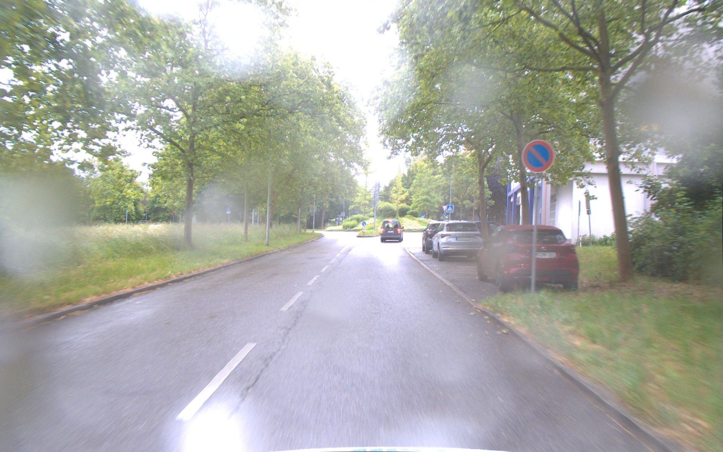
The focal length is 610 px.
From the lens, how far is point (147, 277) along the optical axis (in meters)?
14.3

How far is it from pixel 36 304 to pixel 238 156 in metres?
19.2

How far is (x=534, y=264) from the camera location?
13146 millimetres

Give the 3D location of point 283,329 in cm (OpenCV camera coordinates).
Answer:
(-122, 148, 883)

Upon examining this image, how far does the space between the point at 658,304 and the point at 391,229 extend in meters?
41.0

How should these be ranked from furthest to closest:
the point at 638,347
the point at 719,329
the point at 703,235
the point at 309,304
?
1. the point at 703,235
2. the point at 309,304
3. the point at 719,329
4. the point at 638,347

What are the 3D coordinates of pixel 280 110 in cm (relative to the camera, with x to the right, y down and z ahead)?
(-421, -516, 2942)

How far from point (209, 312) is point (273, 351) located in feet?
11.1

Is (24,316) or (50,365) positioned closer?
(50,365)

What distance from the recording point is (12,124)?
8.54 m

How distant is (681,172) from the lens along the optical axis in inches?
780

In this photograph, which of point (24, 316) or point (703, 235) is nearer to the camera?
point (24, 316)

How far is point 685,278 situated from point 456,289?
7.10 meters

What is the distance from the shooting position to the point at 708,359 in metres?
5.93

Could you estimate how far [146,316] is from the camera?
9.86 meters

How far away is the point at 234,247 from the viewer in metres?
29.0

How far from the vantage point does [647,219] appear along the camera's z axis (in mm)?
17683

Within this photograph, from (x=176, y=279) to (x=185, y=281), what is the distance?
495 mm

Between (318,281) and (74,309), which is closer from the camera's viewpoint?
(74,309)

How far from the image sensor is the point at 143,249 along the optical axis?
2227cm

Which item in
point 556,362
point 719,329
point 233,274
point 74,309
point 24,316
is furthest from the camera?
point 233,274

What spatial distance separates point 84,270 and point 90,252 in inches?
155

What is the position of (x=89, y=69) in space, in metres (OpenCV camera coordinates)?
(-6.68, -3.50, 14.60)
